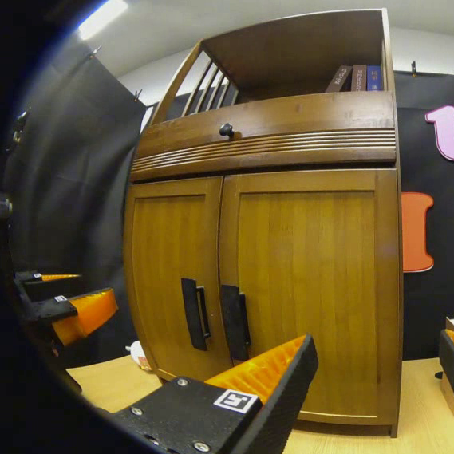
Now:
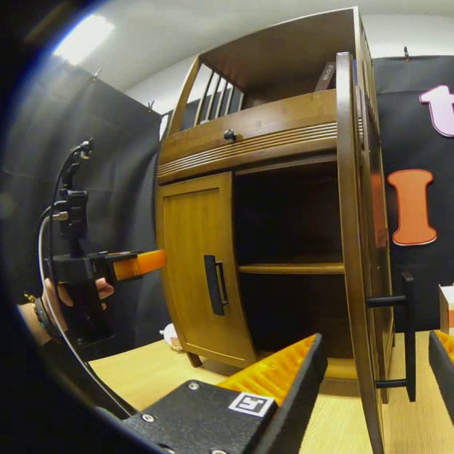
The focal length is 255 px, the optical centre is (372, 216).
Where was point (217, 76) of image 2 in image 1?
[214, 68]
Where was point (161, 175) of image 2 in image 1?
[137, 170]
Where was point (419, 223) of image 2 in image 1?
[416, 250]
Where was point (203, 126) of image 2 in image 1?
[194, 118]
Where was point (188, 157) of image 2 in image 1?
[172, 152]
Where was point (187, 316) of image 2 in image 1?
[158, 337]
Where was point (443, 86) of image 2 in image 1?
[449, 107]
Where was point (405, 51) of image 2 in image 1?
[413, 66]
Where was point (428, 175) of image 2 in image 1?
[428, 200]
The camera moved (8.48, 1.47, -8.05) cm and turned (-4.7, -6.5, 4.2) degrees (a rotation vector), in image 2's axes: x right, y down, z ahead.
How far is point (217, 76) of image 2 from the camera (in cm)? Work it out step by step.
Same point in image 1: (214, 68)
Lens distortion: too large to triangulate
Estimated depth ≈ 76.9 cm
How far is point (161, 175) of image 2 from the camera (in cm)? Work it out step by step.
Same point in image 1: (137, 170)
Lens distortion: too large to triangulate
Estimated depth ≈ 52.4 cm
